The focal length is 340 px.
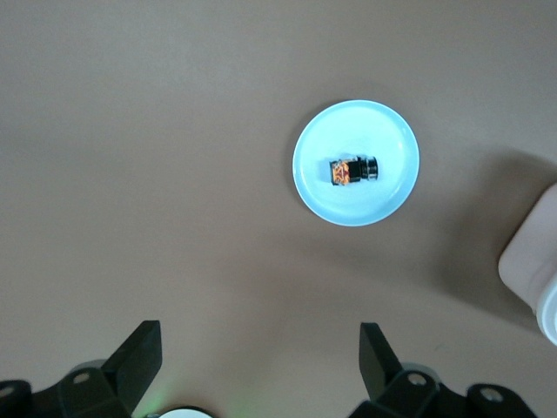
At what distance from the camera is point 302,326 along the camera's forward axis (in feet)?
1.944

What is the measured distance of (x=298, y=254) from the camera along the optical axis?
0.556m

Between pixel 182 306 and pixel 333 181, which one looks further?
pixel 182 306

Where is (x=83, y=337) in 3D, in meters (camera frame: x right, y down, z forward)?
(-0.358, 0.225, 0.604)

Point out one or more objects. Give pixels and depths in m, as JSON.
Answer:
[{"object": "switch", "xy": [352, 169], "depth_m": 0.485}]

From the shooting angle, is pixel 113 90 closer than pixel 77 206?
Yes

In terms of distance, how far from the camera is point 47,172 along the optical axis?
0.524 m

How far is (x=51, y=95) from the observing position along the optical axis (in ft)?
1.617

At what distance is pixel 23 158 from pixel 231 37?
37.1cm

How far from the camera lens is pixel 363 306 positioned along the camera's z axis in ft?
1.905

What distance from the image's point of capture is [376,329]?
14.2cm

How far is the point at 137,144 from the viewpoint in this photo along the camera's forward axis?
0.511 m

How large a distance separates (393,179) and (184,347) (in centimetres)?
46.5

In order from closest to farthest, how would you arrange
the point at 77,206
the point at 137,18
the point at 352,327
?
the point at 137,18 → the point at 77,206 → the point at 352,327

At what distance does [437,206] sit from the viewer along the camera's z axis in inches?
20.97

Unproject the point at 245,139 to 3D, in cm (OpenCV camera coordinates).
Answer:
(-5.3, -11.0, 50.7)

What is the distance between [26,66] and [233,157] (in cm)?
32.2

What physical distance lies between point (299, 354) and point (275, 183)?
0.316m
